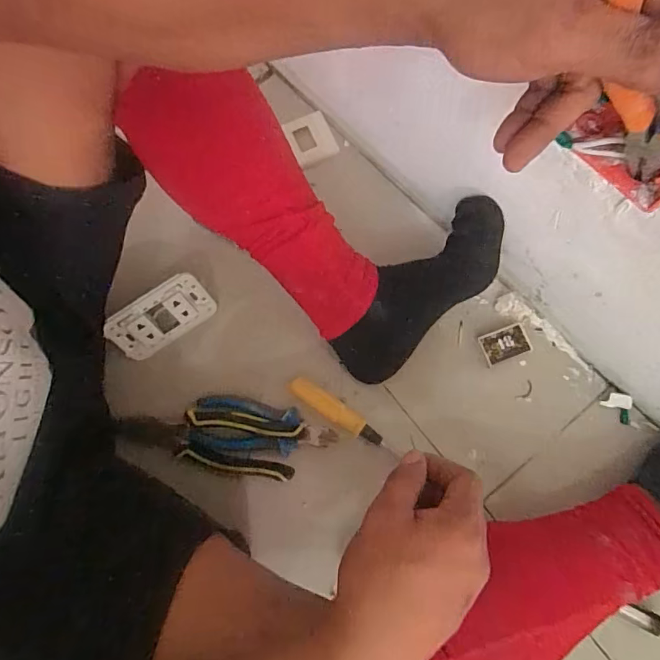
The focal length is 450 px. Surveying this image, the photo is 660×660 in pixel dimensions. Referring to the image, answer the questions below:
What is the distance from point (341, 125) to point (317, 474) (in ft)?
1.458

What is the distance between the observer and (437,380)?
20.53 inches

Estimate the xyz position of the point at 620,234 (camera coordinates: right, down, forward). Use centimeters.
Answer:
(22.3, -7.3, 32.7)

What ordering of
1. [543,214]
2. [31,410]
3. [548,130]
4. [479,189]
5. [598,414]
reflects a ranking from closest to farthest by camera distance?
[548,130]
[31,410]
[543,214]
[479,189]
[598,414]

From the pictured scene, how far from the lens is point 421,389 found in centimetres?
52.1

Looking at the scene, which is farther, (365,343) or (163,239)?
(163,239)

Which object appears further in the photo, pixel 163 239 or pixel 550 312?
pixel 163 239

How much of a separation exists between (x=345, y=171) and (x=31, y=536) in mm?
504

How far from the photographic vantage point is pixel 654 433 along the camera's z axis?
46.8 centimetres

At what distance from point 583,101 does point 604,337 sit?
291 millimetres

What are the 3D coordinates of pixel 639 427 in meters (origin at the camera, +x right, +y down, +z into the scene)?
(0.343, 0.109, 0.474)

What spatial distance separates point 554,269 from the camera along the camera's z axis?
431 mm

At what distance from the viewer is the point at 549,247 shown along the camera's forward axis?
410 millimetres

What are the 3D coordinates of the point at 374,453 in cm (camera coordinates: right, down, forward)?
(5.6, 15.2, 55.8)

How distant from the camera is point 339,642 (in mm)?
246

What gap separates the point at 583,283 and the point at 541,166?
0.125 metres

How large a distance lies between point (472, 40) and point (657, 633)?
0.542m

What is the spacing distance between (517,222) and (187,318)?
0.379 meters

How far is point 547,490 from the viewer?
18.48 inches

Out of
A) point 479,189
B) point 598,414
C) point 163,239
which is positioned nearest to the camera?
point 479,189

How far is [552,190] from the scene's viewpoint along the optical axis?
0.358 m

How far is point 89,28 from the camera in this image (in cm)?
24.9

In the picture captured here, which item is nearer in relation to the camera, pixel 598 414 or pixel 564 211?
pixel 564 211
